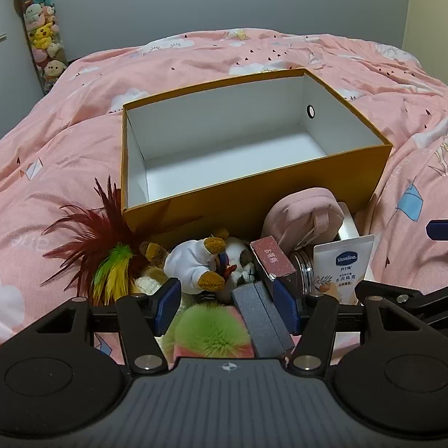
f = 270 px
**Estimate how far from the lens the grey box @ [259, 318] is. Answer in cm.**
That's 22.7 centimeters.

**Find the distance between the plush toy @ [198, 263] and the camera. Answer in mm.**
Depth: 227 millimeters.

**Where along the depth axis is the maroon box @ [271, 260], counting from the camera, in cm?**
Somewhere near 24.1 centimeters.

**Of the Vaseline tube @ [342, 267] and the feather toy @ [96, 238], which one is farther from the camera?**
The feather toy is deeper.

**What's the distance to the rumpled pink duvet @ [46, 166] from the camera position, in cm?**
38.5 centimeters.

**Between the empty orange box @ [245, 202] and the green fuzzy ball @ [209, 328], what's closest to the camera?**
The green fuzzy ball is nearer.

